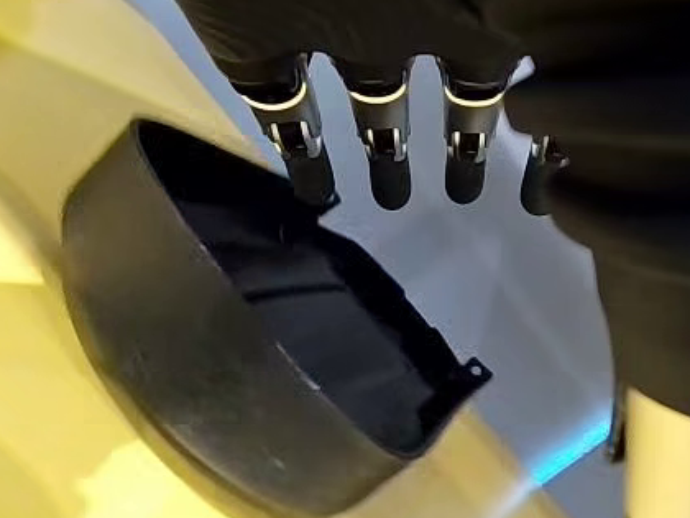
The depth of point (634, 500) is 69 millimetres.
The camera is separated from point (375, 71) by 146 millimetres.
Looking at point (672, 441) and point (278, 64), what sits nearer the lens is point (672, 441).
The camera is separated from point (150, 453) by 120 millimetres.
